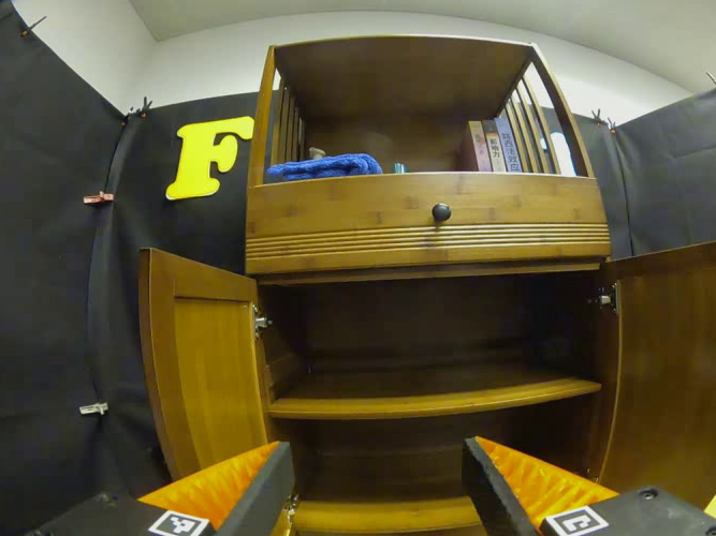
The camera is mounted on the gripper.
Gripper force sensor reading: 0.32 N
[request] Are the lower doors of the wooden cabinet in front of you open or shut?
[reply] The lower cabinet doors are open.
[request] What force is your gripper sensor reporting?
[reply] 0.32 N
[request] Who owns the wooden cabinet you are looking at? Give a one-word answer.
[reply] Unknown
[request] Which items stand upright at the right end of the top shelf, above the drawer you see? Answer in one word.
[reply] Books
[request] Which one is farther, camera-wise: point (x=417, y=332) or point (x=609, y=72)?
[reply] Point (x=609, y=72).
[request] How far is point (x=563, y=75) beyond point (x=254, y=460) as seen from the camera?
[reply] 40.8 inches.
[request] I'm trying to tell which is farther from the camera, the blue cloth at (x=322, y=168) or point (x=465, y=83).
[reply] Point (x=465, y=83).
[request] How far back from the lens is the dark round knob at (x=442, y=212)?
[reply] 18.2 inches.
